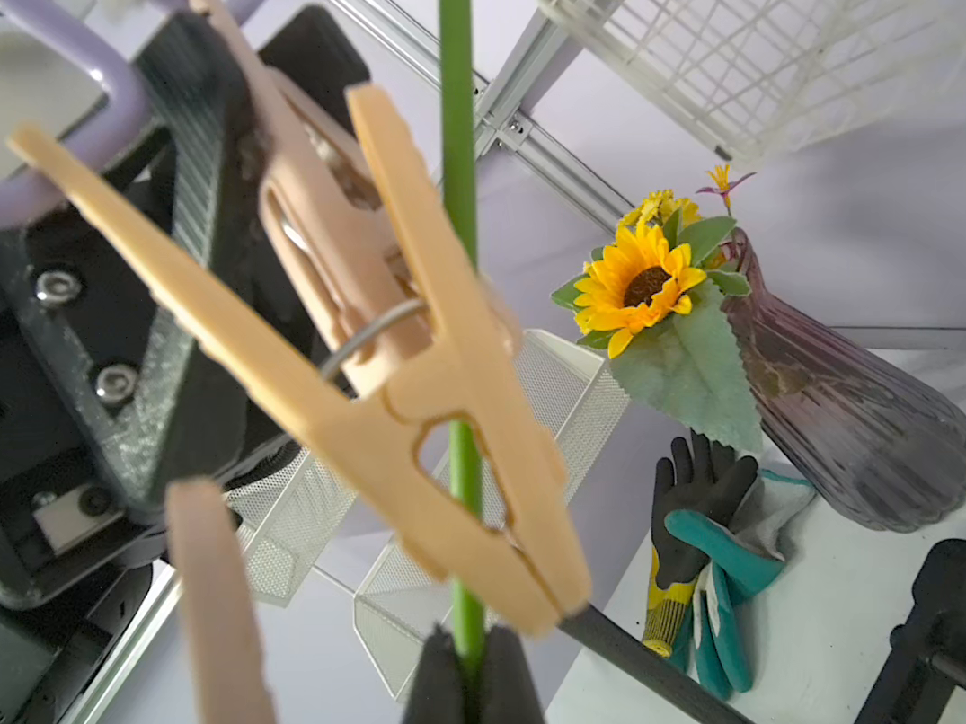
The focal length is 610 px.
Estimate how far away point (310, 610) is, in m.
0.644
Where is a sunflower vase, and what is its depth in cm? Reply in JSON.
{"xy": [713, 348], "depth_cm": 30.4}
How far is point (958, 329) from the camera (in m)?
0.481
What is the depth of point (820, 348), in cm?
39.1
